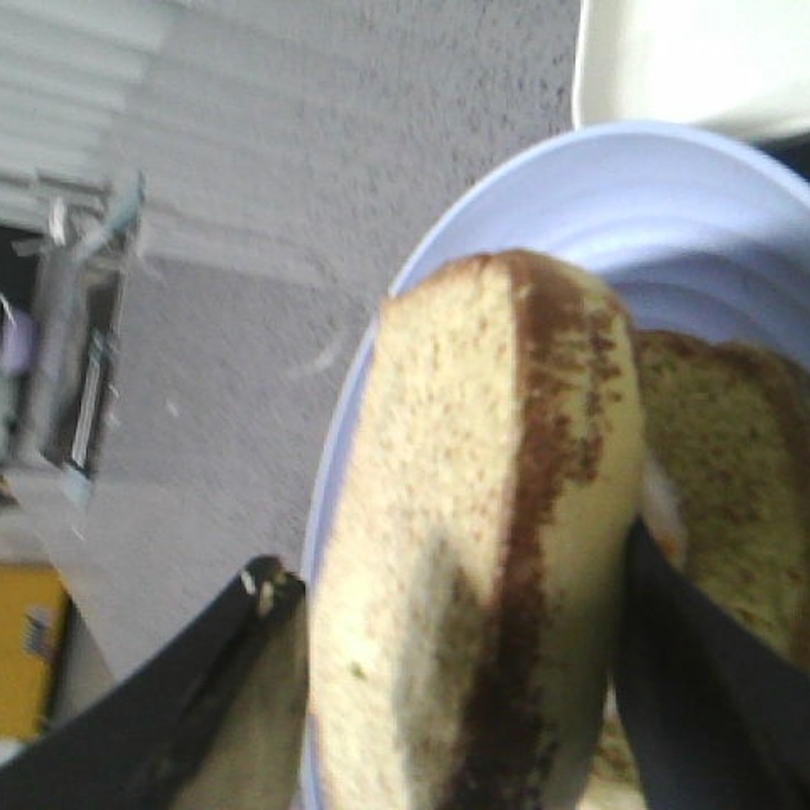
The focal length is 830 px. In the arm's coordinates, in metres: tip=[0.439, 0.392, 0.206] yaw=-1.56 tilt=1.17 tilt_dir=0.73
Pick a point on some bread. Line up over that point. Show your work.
Bread: pixel (466, 594)
Where the gripper would land: (454, 613)
Error right in the picture ≈ 0.010 m
Error up in the picture ≈ 0.001 m
Picture right, in the arm's axes = (cos(yaw), sin(yaw)) = (cos(-1.56), sin(-1.56)) = (0.011, -1.000)
Picture up, in the arm's axes = (-sin(yaw), cos(yaw)) = (1.000, 0.011)
Move = error right × picture right + error up × picture up = 0.010 × (0.011, -1.000) + 0.001 × (1.000, 0.011) = (0.001, -0.010) m
Target = tip + move = (0.439, 0.392) + (0.001, -0.010) = (0.440, 0.382) m
Distance to move = √(0.001² + (-0.010)²) = 0.010 m
Lined up before moving (within 0.02 m)? 0.010 < 0.02, so yes
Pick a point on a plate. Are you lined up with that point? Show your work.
Plate: pixel (714, 240)
Where the gripper would land: (454, 613)
Error right in the picture ≈ 0.000 m
Error up in the picture ≈ 0.084 m
Picture right, in the arm's axes = (cos(yaw), sin(yaw)) = (cos(-1.56), sin(-1.56)) = (0.011, -1.000)
Picture up, in the arm's axes = (-sin(yaw), cos(yaw)) = (1.000, 0.011)
Move = error right × picture right + error up × picture up = 0.000 × (0.011, -1.000) + 0.084 × (1.000, 0.011) = (0.084, 0.001) m
Target = tip + move = (0.439, 0.392) + (0.084, 0.001) = (0.523, 0.393) m
Distance to move = √(0.084² + 0.001²) = 0.084 m
Lined up (within 0.02 m)? 0.084 ≥ 0.02, so no
